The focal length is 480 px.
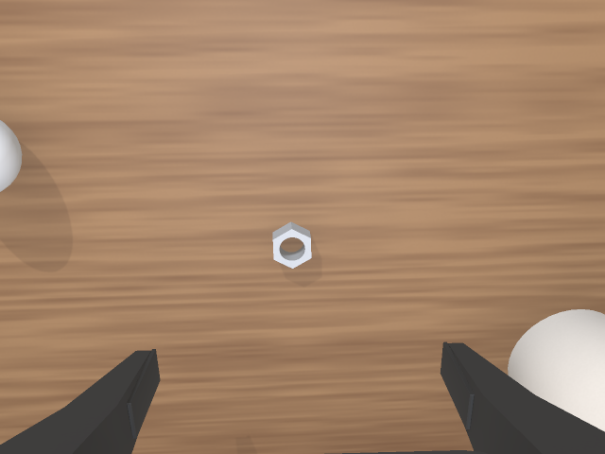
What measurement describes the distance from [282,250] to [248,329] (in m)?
0.04

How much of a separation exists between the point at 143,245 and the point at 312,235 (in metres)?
0.06

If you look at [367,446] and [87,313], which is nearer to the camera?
[87,313]

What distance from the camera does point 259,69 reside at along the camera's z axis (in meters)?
0.15

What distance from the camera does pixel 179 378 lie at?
0.622ft

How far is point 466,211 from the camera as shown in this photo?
169 mm

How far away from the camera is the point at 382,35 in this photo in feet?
0.48

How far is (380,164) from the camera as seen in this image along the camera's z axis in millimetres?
161

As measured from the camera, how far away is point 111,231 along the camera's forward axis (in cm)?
16.4

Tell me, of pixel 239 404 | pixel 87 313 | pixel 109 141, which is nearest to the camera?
pixel 109 141

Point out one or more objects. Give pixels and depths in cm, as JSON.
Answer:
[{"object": "nut", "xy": [293, 256], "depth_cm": 16.8}]

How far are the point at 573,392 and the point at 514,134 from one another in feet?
0.28

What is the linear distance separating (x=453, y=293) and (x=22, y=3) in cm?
16.8

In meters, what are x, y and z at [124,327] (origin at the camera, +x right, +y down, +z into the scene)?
(-0.066, 0.037, 0.179)

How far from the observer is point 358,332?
7.33 inches

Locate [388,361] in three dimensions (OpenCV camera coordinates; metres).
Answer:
(0.034, 0.054, 0.192)

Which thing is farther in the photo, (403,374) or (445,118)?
(403,374)

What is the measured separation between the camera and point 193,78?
14.7 centimetres
